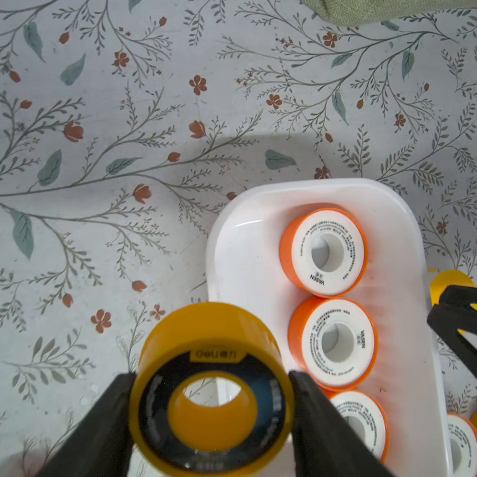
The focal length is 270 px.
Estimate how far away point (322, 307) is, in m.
0.219
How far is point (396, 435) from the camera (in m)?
0.223
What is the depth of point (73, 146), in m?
0.222
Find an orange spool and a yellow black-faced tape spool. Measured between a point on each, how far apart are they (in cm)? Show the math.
Orange spool: pixel (326, 275), depth ≈ 22.2 cm
Yellow black-faced tape spool: pixel (212, 340), depth ≈ 7.7 cm
Difference in the image plane ≈ 9.1 cm
Depth difference = 22.2 − 7.7 = 14.5 cm
Distance = √(difference in the image plane² + depth difference²) = √(9.1² + 14.5²) = 17.1 cm
